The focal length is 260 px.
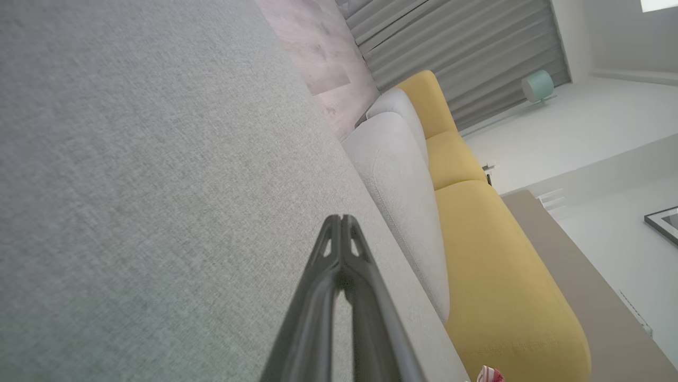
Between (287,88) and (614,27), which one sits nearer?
(287,88)

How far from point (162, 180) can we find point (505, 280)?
40.68 inches

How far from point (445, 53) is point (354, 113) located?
1967 mm

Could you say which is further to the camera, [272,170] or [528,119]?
[528,119]

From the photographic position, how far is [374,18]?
3.027 metres

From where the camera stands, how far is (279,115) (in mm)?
251

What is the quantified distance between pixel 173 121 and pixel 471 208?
4.644 ft

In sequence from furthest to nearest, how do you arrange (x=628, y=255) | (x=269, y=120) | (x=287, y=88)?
1. (x=628, y=255)
2. (x=287, y=88)
3. (x=269, y=120)

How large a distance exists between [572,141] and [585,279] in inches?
53.69

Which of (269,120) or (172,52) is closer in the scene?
(172,52)

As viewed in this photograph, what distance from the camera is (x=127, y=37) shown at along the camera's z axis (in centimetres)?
14.3

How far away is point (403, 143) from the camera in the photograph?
3.434ft

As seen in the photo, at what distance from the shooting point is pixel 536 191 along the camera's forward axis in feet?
5.674

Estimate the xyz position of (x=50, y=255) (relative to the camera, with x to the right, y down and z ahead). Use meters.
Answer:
(-0.104, 0.019, 0.088)

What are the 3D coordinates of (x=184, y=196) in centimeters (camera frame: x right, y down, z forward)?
(-8.3, -0.3, 13.7)

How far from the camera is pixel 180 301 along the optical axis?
0.390 feet

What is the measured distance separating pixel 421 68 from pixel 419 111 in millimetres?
931

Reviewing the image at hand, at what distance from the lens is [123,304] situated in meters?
0.101

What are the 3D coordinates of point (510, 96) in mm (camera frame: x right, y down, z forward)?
(2106, -1301, 3116)

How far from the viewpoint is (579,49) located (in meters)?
2.721

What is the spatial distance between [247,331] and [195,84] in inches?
6.39

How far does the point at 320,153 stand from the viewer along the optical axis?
0.978 feet

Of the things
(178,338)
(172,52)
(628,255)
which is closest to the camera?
(178,338)
